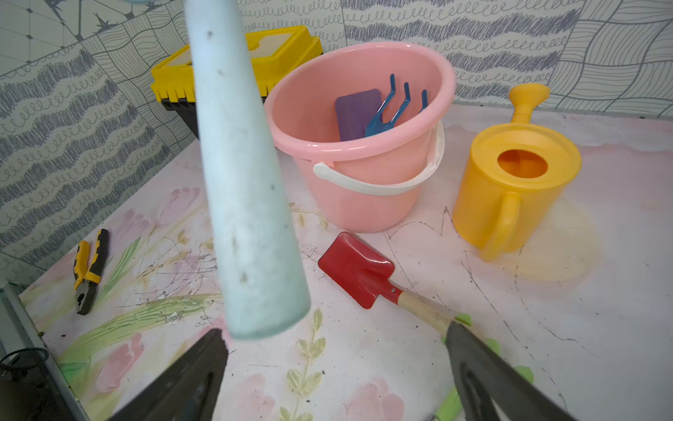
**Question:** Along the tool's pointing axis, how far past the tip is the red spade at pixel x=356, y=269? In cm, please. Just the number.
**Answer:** 19.5

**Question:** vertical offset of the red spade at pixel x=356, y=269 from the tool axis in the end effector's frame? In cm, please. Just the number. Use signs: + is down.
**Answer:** 13.3

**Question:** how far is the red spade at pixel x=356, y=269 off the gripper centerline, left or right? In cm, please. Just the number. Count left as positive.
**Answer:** -3.1

